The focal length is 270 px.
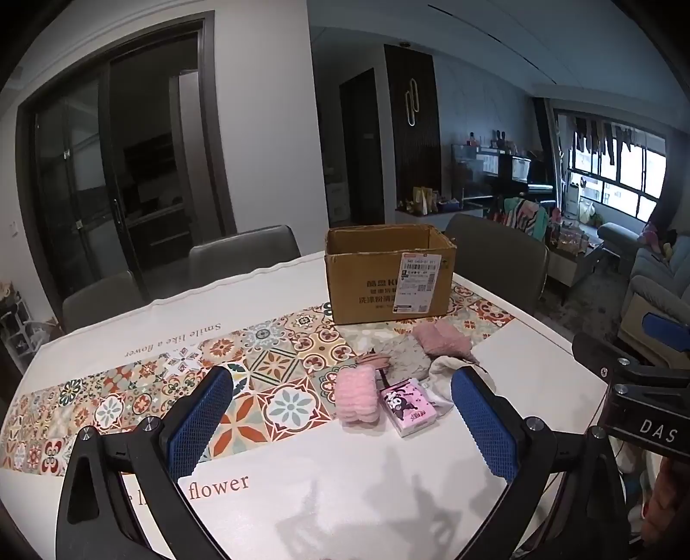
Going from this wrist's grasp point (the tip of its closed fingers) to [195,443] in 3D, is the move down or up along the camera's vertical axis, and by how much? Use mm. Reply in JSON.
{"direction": "down", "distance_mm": 17}

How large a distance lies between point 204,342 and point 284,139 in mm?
1290

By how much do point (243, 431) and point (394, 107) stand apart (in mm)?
2853

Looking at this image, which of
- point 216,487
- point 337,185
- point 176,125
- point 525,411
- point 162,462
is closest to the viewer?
point 162,462

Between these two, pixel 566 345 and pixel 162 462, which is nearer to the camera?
pixel 162 462

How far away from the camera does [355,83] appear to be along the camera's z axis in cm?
254.0

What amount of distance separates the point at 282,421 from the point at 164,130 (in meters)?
3.660

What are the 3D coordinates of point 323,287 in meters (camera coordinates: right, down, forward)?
(-0.047, -0.015, 0.654)

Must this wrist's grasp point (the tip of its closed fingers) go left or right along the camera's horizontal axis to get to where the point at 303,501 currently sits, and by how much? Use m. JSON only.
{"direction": "left", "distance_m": 0.043}

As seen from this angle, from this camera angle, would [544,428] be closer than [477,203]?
Yes

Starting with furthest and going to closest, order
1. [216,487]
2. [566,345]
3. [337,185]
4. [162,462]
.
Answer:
[337,185], [566,345], [216,487], [162,462]

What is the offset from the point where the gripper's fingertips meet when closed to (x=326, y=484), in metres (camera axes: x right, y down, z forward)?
(-0.017, 0.185, 0.117)

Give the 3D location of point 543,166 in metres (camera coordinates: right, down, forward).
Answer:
(3.447, -2.176, 3.177)

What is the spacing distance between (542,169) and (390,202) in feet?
10.251

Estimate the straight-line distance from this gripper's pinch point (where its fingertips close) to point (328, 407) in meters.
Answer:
0.252

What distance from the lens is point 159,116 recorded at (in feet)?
7.091

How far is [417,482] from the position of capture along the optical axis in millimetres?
237

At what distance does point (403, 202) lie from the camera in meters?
2.622

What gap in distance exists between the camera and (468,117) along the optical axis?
2.528m

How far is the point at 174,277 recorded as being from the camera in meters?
2.649

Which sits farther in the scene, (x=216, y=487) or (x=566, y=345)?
(x=566, y=345)

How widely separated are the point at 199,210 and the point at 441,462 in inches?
69.03

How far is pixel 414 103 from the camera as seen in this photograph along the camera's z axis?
2157mm

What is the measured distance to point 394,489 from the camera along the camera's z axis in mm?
235

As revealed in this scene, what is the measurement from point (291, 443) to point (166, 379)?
285 mm

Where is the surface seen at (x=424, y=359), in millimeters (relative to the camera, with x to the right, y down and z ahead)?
(123, 98, 373)

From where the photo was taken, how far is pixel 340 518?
0.208 meters
